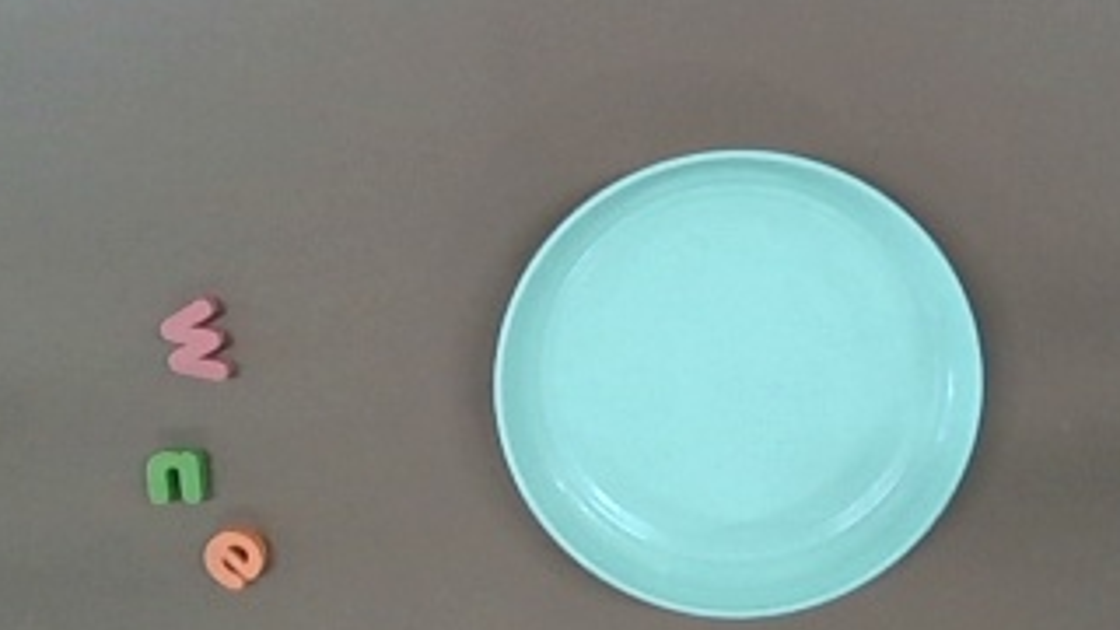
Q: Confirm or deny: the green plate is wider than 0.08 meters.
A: Yep
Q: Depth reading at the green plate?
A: About 0.572 meters
